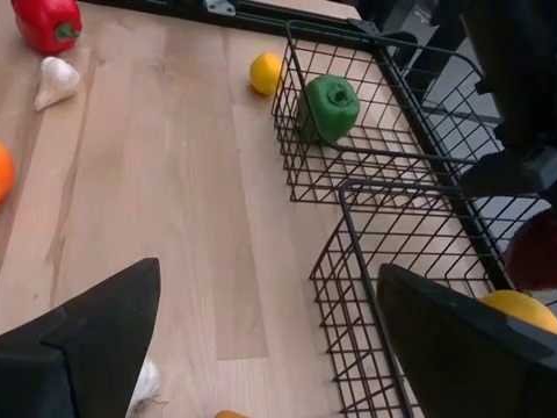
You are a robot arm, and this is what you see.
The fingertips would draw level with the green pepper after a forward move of 404mm.
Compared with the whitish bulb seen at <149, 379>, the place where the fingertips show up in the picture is higher.
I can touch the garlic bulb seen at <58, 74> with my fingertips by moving 219mm left, 52mm up and 365mm forward.
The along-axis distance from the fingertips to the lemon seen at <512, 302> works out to 229mm.
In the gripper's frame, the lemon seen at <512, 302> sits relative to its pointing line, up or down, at 164mm down.
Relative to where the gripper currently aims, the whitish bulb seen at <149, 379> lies 75mm left and 154mm down.
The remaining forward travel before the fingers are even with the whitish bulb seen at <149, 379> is 116mm.
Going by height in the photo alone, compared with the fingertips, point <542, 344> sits lower.
